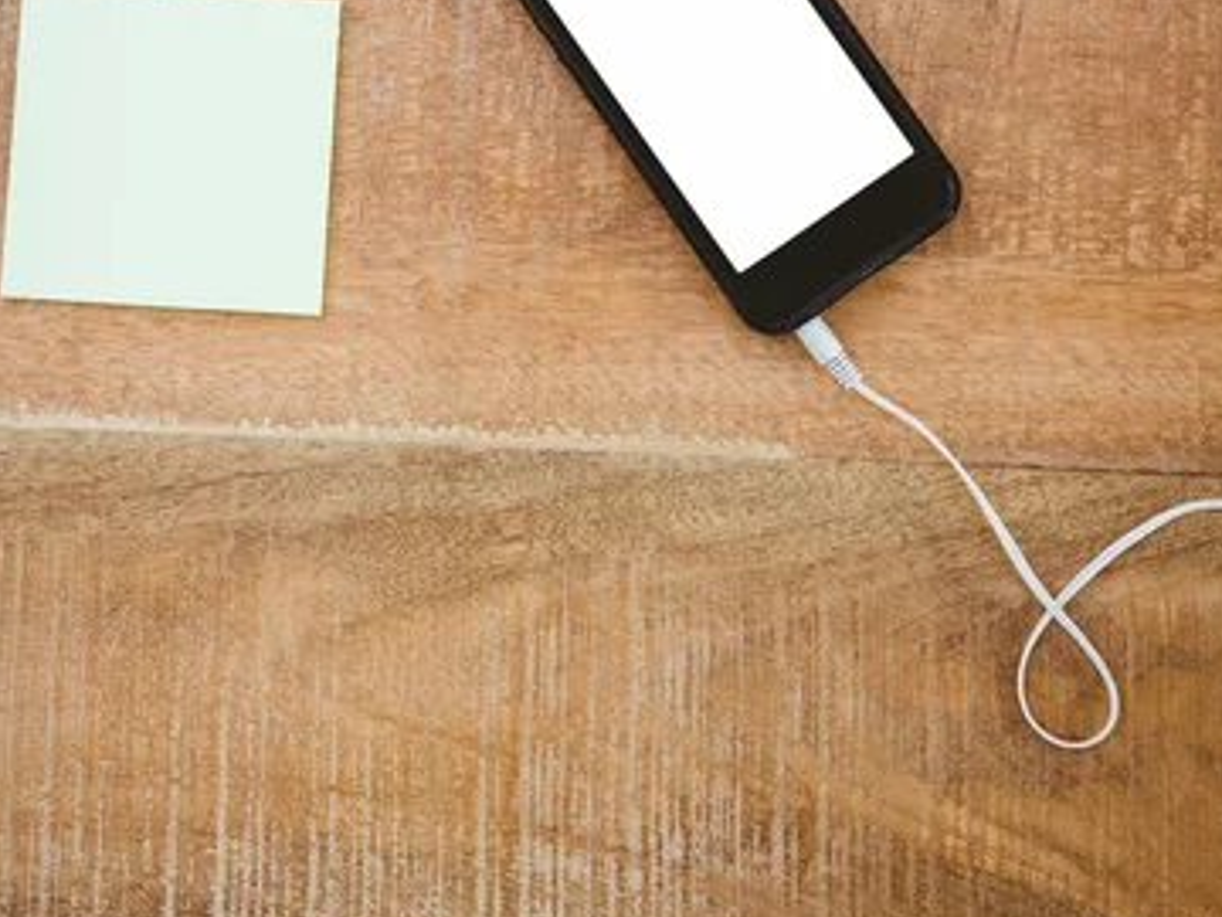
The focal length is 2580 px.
### Estimate how far from the lens the green sticky note @ (171, 147) is. Report lengths in centimeters. Just the number.
61.7

### what depth is the black smartphone at
Report lengths in centimeters. Just the number.
61.5

